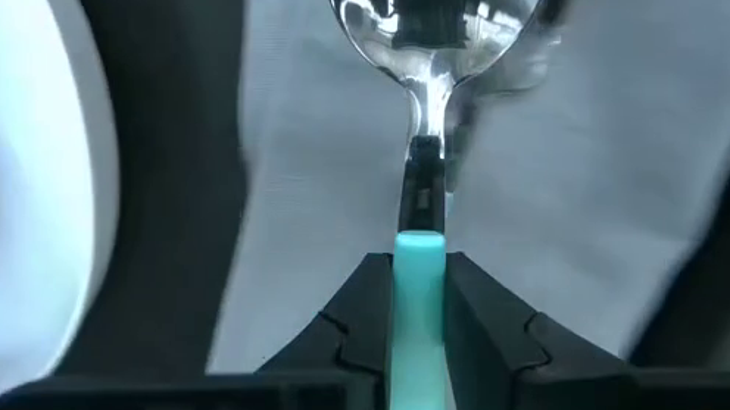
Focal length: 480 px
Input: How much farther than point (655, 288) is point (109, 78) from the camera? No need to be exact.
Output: 4 centimeters.
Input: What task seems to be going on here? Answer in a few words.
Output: Picking up or placing a spoon
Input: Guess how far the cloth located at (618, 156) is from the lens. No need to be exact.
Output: 12 centimeters.
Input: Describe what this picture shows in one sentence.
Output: A black gripper holds a shiny metal spoon with a teal and black handle above a pale grey napkin or cloth on a dark surface, with part of a white dish at the left.
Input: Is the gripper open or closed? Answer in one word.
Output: Closed
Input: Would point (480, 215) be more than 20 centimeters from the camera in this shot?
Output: No.
